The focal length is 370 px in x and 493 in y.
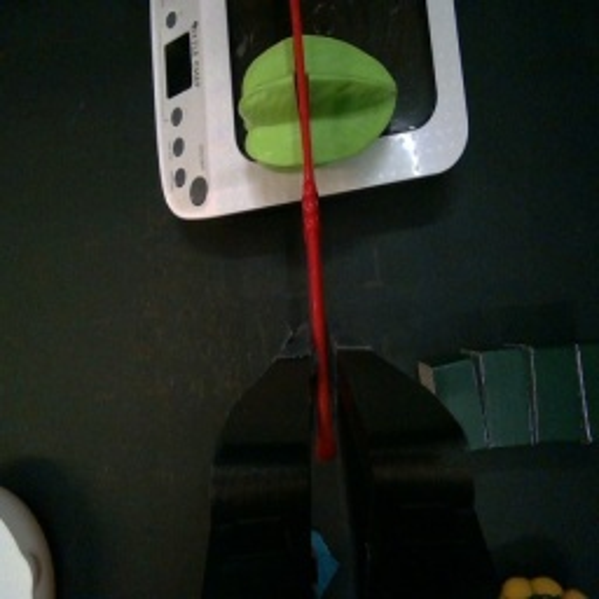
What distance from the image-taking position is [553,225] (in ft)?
0.719

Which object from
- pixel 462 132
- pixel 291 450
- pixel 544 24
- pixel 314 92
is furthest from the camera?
pixel 544 24

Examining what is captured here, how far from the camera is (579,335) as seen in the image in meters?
0.214

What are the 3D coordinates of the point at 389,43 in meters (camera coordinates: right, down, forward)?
(0.053, -0.117, 0.216)

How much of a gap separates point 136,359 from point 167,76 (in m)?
0.139

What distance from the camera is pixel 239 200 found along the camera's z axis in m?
0.212

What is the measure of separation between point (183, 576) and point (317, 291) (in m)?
0.188

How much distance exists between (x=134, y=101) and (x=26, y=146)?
88 millimetres

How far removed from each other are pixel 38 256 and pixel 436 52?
285 millimetres

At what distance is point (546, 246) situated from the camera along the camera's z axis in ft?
0.719

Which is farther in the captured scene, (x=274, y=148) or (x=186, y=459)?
(x=186, y=459)

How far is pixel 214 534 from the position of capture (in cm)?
6.9

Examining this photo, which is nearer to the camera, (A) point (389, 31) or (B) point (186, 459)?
(A) point (389, 31)

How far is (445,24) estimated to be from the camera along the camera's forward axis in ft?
0.681

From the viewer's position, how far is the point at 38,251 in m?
0.265

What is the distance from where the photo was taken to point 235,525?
70 millimetres

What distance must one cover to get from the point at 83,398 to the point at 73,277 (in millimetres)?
65

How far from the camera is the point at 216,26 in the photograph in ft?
0.718

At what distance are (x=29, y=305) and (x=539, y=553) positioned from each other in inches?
13.95

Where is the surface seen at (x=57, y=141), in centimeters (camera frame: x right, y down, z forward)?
(-17.8, -9.2, 26.8)

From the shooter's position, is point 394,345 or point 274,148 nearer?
point 274,148

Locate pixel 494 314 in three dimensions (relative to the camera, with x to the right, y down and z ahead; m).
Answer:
(0.117, 0.003, 0.221)

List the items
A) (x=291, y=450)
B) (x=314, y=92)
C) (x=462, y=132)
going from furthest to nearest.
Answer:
(x=462, y=132) > (x=314, y=92) > (x=291, y=450)
